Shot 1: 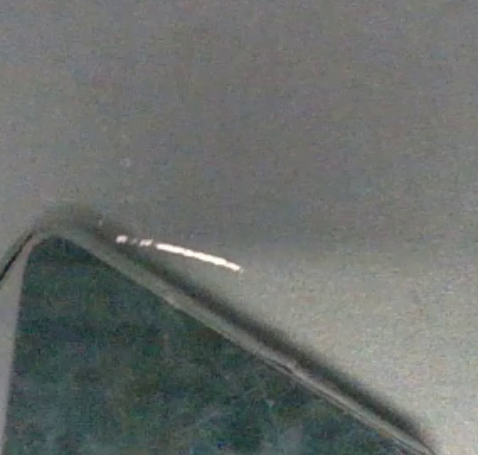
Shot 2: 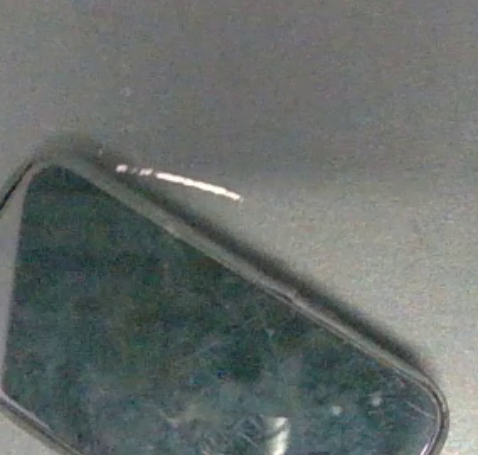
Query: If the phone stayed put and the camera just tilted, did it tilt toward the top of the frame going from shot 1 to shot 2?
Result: no
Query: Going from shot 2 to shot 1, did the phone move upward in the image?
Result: no
